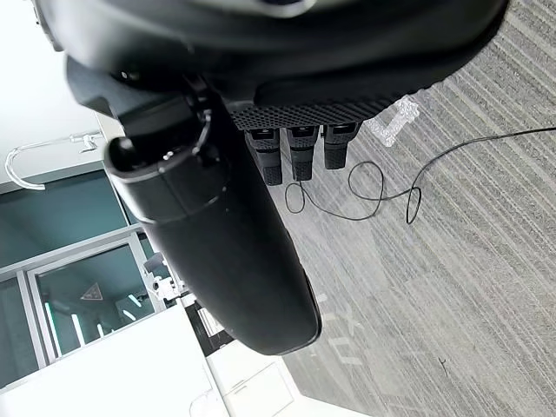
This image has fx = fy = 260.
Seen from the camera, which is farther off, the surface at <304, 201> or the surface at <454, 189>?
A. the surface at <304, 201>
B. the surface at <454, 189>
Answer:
A
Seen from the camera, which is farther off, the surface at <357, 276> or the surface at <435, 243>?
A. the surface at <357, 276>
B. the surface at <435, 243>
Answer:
A
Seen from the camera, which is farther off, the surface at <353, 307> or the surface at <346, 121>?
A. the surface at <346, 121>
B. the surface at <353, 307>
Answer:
B
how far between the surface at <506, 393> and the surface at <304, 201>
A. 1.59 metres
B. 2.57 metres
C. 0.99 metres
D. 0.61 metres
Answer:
C
